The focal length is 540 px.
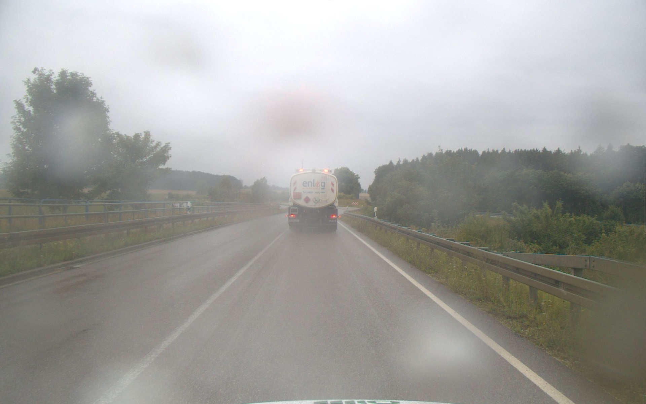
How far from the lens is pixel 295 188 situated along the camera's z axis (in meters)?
26.4

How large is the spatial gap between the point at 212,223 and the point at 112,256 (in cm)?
1559

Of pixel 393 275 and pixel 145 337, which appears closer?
pixel 145 337

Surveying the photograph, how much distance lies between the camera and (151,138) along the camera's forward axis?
38184 millimetres

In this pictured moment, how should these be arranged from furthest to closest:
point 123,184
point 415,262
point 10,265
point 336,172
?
point 123,184, point 336,172, point 415,262, point 10,265

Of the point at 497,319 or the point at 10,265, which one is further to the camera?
the point at 10,265

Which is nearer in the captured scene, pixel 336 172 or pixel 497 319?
pixel 497 319

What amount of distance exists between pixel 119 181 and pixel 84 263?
2469 cm

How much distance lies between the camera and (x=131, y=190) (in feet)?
122

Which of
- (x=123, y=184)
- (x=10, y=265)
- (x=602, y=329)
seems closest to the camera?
(x=602, y=329)

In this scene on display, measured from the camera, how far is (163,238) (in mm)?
20044

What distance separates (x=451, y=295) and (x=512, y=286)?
1.04m

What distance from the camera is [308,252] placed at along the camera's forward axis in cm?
2620

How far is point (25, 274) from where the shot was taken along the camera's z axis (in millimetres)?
10366

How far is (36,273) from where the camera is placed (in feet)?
35.0

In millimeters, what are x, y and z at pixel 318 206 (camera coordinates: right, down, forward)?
(-461, 340, 26280)

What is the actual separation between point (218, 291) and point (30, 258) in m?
4.83

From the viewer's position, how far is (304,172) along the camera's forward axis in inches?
1037

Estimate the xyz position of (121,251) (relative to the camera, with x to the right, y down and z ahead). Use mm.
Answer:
(-5883, 1434, 15434)

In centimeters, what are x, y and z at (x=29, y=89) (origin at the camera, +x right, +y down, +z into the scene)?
(-1435, -498, 2604)

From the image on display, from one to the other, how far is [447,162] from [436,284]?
77.8 feet

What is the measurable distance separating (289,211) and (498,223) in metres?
9.87

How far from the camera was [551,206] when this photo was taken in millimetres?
22729
